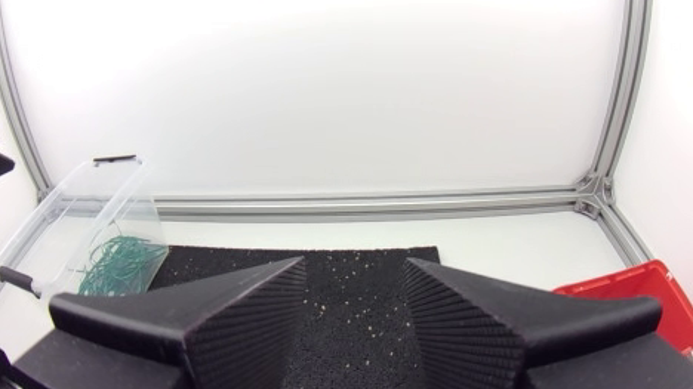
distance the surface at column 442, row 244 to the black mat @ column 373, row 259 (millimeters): 123
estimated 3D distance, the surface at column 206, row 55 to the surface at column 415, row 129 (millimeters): 368
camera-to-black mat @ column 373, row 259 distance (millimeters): 515
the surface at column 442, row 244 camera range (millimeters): 547
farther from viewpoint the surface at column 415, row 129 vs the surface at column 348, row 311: surface at column 415, row 129
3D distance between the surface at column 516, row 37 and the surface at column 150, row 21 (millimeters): 599
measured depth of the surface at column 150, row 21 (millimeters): 439
